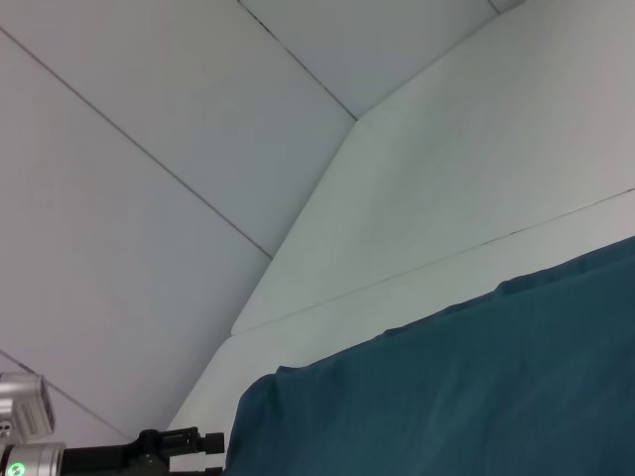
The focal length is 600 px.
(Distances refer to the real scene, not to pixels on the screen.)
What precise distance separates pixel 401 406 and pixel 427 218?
0.282m

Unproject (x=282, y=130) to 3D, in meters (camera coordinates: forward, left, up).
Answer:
(1.214, 0.083, 0.223)

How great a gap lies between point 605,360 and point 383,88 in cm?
95.8

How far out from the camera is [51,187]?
973mm

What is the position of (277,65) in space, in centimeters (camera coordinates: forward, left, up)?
(123.8, 9.4, 35.9)

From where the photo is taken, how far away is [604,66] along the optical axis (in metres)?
0.617

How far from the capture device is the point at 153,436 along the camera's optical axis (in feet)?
1.902

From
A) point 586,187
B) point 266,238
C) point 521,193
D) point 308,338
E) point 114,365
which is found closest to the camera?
point 586,187

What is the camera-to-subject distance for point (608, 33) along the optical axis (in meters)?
0.661

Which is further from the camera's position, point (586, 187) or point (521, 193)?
point (521, 193)

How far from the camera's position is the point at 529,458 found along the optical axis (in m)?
0.349

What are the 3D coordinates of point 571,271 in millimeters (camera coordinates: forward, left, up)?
(434, -178, -22)

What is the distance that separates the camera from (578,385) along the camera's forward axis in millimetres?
354

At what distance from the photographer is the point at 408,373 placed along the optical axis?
0.506 meters

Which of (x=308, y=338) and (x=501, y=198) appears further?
(x=308, y=338)

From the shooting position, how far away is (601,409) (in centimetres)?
33.2

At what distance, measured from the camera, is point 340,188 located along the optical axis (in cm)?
106.4

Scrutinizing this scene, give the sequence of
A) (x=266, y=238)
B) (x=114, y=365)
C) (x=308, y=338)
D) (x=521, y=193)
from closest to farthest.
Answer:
(x=521, y=193) < (x=308, y=338) < (x=114, y=365) < (x=266, y=238)

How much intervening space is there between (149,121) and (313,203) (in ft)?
1.084

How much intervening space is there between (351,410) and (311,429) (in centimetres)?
5.6

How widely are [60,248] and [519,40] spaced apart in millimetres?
764

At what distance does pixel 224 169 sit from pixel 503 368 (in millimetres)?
808

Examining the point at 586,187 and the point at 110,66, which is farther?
the point at 110,66
